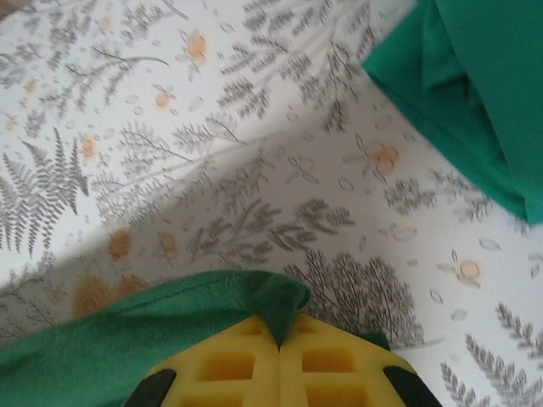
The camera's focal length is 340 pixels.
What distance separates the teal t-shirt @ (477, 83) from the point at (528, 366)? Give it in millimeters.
122 millimeters.
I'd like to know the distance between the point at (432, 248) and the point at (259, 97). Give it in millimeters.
126 millimeters.
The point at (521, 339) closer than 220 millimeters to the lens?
Yep.
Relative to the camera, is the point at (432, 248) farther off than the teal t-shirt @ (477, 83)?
Yep.
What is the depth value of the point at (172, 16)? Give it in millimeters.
228 millimeters.
